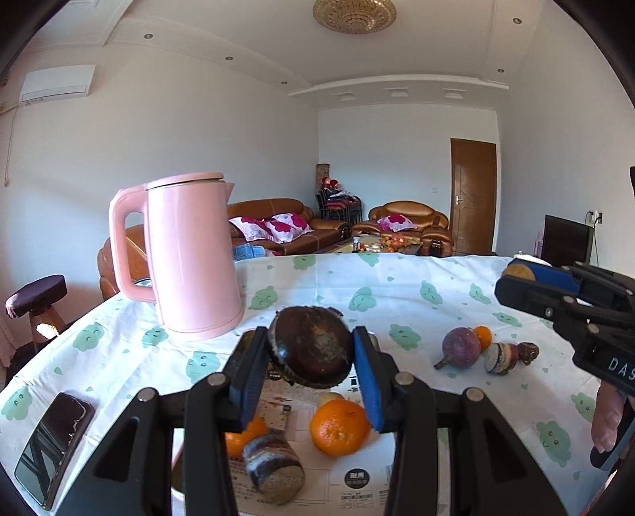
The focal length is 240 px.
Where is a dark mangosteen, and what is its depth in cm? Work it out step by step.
Location: (312, 347)
Opposite edges: (270, 347), (353, 347)
Size in the image = 353 - 270 = 83 px
Actual size ~ 3.7 cm
Distance = focal length * actual size / size in the image = 240 * 3.7 / 83 = 10.7 cm
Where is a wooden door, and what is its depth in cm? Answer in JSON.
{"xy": [473, 195], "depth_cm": 341.0}
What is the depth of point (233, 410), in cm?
6.7
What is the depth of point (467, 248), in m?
3.71
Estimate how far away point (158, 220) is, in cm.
26.6
